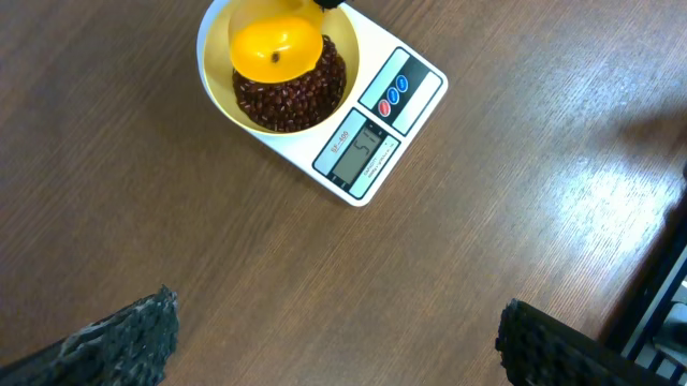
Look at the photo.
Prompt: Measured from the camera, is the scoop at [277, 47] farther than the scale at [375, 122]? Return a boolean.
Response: false

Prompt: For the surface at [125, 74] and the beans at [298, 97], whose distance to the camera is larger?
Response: surface at [125, 74]

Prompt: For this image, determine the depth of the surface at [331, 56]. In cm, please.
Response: 29

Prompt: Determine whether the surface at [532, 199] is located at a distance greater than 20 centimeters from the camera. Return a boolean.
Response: true

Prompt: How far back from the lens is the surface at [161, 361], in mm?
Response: 88

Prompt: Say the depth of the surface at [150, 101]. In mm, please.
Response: 342

